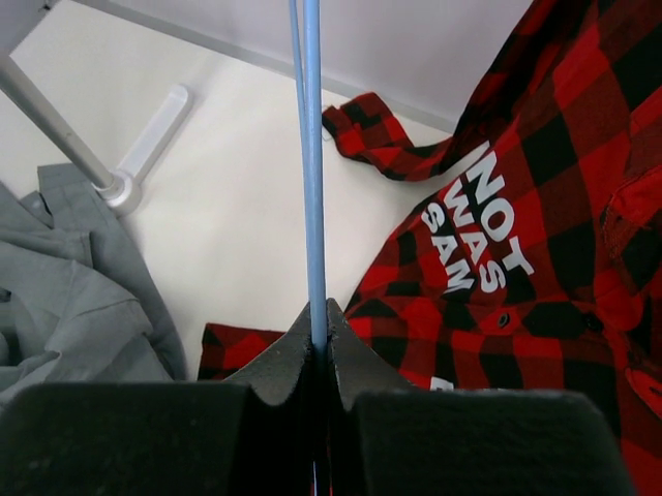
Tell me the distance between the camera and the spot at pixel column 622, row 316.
Somewhere near 21.5 centimeters.

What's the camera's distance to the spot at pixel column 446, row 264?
Close to 42.4 centimeters.

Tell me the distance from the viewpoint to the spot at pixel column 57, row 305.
About 43.1 centimeters from the camera.

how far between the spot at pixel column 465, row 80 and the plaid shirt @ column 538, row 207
32.6 centimeters or so.

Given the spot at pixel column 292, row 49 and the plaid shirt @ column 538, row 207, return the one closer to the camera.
It's the plaid shirt @ column 538, row 207.

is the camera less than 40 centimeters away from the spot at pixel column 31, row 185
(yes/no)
No.

